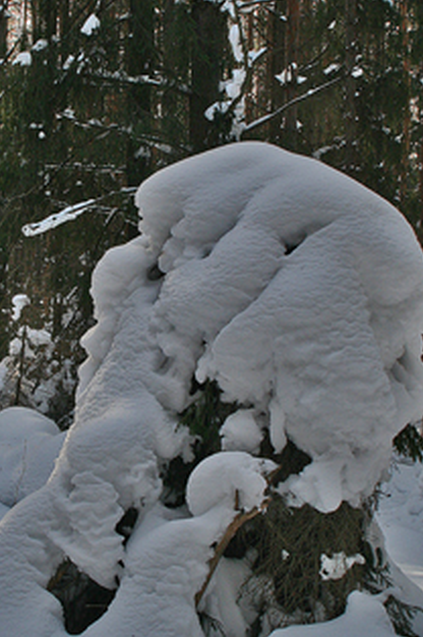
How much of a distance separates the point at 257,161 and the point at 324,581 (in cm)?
184

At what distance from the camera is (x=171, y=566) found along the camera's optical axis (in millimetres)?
3029

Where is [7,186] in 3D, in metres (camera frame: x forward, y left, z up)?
(6.73, 1.80, 1.16)

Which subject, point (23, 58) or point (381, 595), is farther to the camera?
point (23, 58)

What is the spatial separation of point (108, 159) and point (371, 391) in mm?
4527

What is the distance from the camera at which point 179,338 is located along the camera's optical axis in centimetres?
337

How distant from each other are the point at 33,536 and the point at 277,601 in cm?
105

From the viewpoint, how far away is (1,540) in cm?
325

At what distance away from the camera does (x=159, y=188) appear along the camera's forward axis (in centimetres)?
355

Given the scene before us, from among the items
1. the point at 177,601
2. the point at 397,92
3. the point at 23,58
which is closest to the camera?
the point at 177,601

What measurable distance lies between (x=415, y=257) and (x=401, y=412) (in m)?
0.62

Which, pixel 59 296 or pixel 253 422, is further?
pixel 59 296

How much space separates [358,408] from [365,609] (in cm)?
73

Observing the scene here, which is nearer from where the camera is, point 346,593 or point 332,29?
point 346,593

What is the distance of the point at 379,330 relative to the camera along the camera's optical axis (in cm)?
323

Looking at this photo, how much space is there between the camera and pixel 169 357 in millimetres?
3395

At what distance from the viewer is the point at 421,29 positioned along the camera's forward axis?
11.7 meters

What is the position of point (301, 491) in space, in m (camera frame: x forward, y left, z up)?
(3.00, -0.34, -0.65)

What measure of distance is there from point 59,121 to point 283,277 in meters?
4.28

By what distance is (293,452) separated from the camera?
3.20 metres

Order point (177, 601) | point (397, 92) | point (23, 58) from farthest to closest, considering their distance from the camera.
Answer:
1. point (397, 92)
2. point (23, 58)
3. point (177, 601)

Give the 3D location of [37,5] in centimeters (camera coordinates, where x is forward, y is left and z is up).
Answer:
(677, 154, 277)

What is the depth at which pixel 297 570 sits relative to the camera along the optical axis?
3.29m
